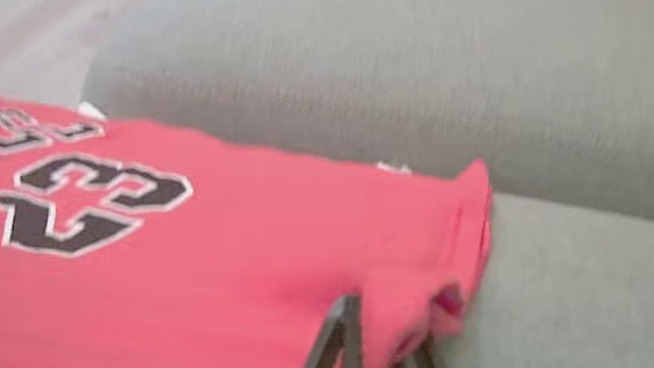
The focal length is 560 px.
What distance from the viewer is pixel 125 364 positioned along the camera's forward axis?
146 mm

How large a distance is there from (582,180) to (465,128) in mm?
94

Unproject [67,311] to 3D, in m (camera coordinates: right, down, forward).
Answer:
(-0.074, 0.037, 0.162)

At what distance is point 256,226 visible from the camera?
0.687 feet

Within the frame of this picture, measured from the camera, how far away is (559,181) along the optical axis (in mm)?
406

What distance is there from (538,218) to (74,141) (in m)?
0.22

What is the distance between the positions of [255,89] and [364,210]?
0.771 feet

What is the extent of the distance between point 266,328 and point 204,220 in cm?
6.4

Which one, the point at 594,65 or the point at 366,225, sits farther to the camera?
the point at 594,65

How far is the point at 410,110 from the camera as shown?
0.42 m

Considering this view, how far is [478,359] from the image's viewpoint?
19.4 cm

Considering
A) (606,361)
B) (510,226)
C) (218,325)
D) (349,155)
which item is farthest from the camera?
(349,155)

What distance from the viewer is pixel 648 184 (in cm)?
40.0

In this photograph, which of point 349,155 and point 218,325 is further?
point 349,155

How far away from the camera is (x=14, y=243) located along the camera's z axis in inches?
7.49

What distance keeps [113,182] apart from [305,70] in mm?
236

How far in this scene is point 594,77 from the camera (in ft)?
1.43

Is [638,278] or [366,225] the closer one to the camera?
[366,225]

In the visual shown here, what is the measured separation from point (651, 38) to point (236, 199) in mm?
448

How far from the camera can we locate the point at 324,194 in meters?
0.24

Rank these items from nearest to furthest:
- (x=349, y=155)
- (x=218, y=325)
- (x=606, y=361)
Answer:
(x=218, y=325) < (x=606, y=361) < (x=349, y=155)

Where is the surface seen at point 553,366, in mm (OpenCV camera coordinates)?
(83, 66, 193)

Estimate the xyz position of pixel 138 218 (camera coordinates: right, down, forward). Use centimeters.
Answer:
(-6.8, 1.3, 20.9)
